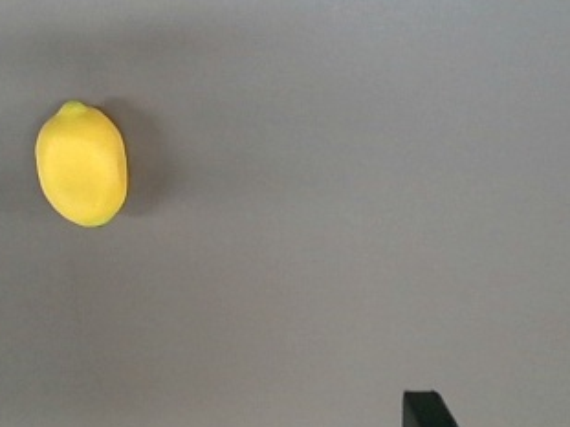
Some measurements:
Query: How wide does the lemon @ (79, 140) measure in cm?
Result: 6.1cm
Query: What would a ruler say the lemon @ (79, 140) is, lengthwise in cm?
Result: 8.9cm
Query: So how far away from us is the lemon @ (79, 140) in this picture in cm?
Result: 48.1cm
